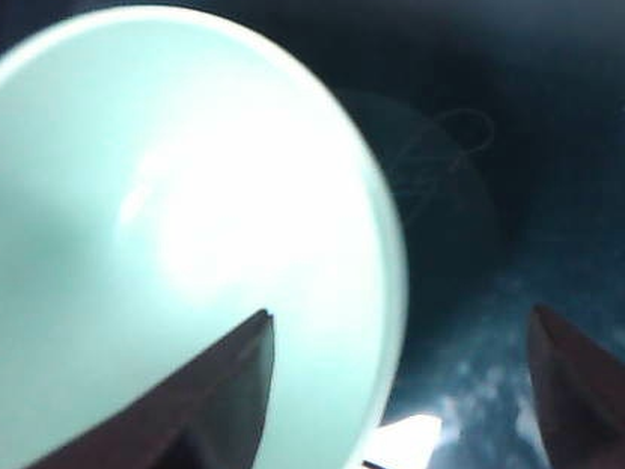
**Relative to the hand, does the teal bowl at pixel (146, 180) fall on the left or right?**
From the hand's current position, the teal bowl at pixel (146, 180) is to the left.

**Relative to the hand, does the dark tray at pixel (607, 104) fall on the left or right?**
From the hand's current position, the dark tray at pixel (607, 104) is to the right.

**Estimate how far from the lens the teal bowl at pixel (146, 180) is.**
The distance between the camera and the teal bowl at pixel (146, 180) comes out to 193 millimetres.

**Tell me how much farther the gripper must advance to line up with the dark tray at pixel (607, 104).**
In the gripper's forward direction, the gap from the tips to the dark tray at pixel (607, 104) measures 59 millimetres.

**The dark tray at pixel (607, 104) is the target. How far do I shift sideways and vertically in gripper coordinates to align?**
In the end effector's frame, pointing the fingers straight at the dark tray at pixel (607, 104) calls for a shift of 51 millimetres to the right and 25 millimetres up.

